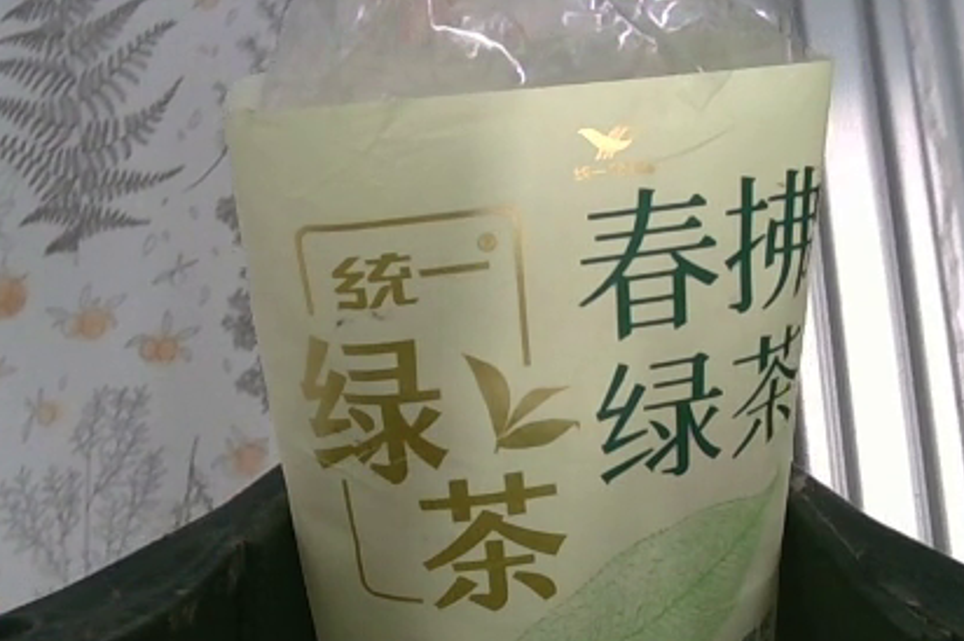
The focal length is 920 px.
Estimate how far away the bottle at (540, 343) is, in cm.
9.7
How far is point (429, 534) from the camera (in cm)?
9.2
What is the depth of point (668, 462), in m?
0.093
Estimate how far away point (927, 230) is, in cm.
36.4
